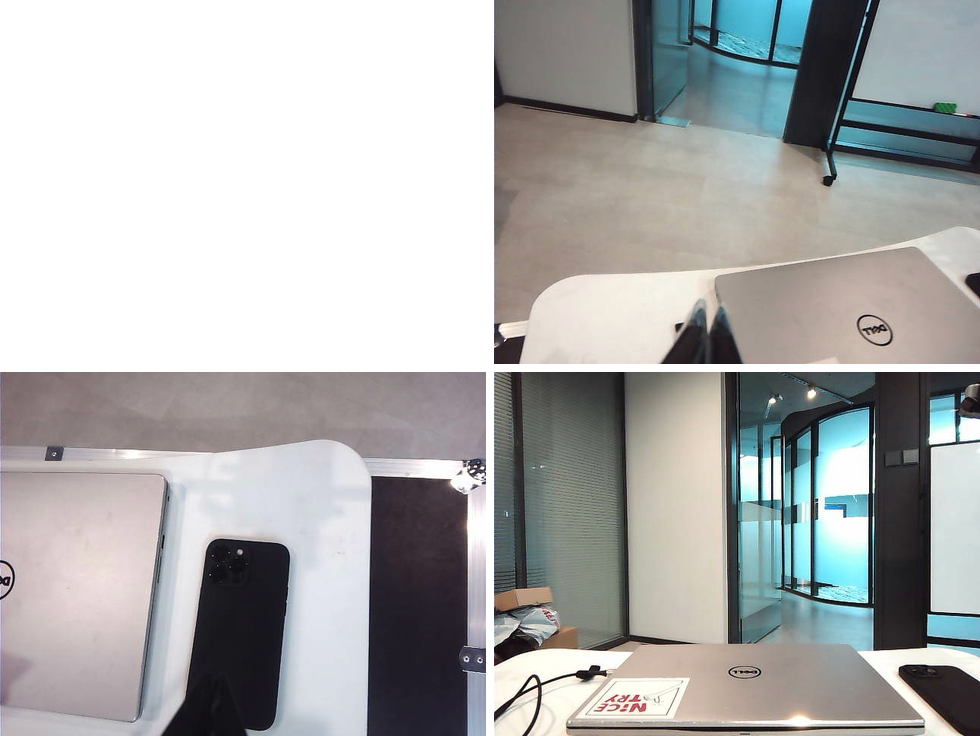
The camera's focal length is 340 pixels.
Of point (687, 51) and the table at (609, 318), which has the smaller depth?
the table at (609, 318)

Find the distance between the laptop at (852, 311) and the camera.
0.41 metres

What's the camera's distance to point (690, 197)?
1.78 metres

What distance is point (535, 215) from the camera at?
1.52 metres

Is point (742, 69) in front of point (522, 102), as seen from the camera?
no

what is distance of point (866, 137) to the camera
2.45 metres

